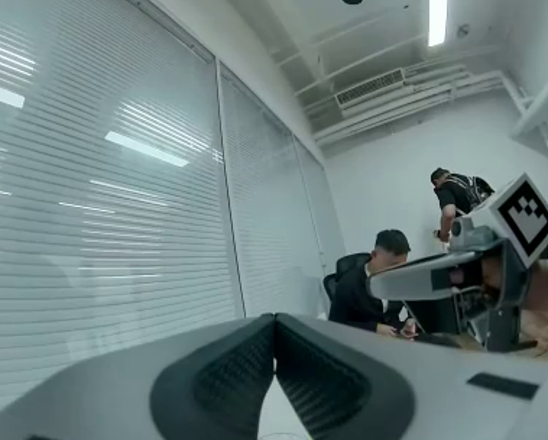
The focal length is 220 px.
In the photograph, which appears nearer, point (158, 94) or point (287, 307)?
point (158, 94)

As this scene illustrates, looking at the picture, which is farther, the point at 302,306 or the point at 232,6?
the point at 232,6

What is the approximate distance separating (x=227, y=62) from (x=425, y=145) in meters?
2.697

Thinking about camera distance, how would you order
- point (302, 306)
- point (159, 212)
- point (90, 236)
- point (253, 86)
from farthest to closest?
point (253, 86)
point (302, 306)
point (159, 212)
point (90, 236)

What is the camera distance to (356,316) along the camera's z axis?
1.183 m

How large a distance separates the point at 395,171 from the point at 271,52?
2202mm

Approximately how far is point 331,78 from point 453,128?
71.55 inches

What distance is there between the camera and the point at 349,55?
2.266 meters

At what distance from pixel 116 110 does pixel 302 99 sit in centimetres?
290.3

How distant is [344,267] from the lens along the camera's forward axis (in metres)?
1.532

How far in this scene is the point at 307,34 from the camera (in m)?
1.859

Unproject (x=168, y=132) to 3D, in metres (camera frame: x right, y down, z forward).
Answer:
(-0.380, -0.313, 0.700)

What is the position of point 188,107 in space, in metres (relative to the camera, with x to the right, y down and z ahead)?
(-0.364, -0.476, 0.823)

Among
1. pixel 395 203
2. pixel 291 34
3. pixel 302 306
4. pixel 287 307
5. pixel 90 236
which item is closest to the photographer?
pixel 90 236

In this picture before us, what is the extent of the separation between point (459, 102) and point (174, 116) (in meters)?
3.644

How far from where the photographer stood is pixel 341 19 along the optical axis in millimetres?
1781

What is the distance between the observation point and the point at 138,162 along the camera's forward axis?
22.36 inches

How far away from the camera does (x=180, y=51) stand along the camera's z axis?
84.1 cm

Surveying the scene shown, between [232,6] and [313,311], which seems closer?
[313,311]

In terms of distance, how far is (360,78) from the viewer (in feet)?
8.644

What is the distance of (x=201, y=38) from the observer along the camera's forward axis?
3.242 ft

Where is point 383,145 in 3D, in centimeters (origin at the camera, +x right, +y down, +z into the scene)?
(154.7, -103.0, 277.3)

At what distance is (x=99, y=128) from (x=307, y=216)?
1523 millimetres
